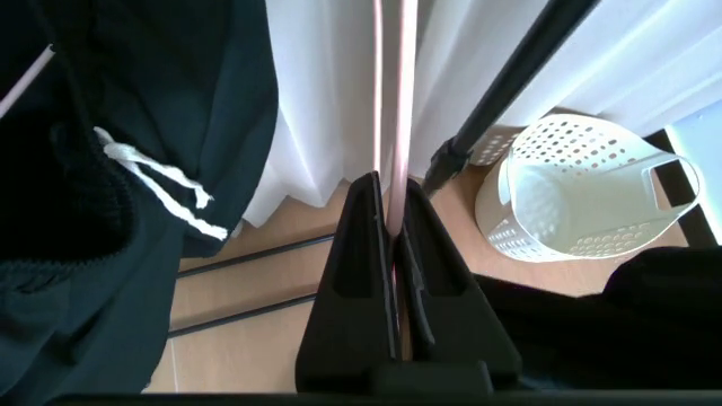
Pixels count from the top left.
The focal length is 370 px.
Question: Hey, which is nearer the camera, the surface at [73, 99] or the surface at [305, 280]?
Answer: the surface at [73, 99]

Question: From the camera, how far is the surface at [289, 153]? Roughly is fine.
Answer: roughly 29in

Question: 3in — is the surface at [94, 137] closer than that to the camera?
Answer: no

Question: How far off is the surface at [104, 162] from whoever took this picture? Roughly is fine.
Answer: roughly 8in

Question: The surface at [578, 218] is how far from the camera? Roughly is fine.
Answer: roughly 45in

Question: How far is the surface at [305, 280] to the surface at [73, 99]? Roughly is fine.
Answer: roughly 39in

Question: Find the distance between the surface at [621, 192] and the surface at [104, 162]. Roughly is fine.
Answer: roughly 47in

